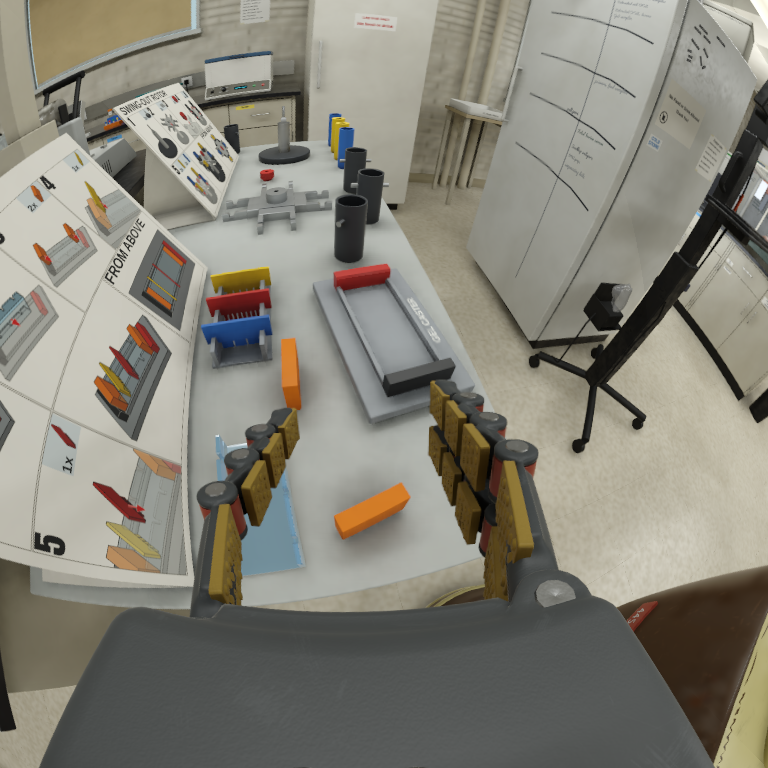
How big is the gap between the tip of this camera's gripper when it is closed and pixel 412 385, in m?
0.167

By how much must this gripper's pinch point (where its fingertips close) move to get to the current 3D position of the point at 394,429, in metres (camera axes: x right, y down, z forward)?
(0.020, 0.018, 0.160)

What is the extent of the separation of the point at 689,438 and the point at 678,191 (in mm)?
1394

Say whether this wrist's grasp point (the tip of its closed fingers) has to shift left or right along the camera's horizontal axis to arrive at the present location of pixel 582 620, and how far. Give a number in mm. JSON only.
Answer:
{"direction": "right", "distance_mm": 41}

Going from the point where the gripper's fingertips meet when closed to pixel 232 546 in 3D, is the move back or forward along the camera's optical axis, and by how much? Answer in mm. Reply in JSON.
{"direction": "back", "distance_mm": 82}

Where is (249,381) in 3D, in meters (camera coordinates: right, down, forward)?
(-0.142, -0.003, 0.339)

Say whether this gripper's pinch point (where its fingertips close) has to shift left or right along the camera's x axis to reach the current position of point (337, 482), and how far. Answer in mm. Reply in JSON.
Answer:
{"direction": "left", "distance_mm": 31}

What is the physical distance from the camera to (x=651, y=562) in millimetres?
1016

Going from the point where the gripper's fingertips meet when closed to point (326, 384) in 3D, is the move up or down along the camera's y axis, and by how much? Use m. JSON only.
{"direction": "up", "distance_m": 0.025}

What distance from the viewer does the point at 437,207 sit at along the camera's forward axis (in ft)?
8.177

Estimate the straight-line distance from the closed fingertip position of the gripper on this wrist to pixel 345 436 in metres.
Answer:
0.154

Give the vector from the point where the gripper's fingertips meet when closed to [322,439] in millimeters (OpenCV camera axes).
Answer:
(-48, 26, 145)

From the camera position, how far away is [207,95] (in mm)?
1286

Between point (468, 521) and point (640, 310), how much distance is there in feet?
4.608

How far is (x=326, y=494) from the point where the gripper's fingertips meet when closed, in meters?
0.141

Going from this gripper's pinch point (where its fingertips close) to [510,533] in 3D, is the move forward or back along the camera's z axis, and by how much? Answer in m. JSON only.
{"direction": "back", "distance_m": 0.097}

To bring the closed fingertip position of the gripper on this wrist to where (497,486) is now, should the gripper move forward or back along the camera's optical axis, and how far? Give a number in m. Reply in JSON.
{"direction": "back", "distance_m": 0.065}

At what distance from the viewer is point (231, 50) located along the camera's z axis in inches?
55.54

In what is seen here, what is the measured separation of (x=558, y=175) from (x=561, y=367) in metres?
0.879

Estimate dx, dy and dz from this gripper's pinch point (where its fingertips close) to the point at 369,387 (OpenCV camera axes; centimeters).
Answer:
(-0.4, -2.2, 16.6)
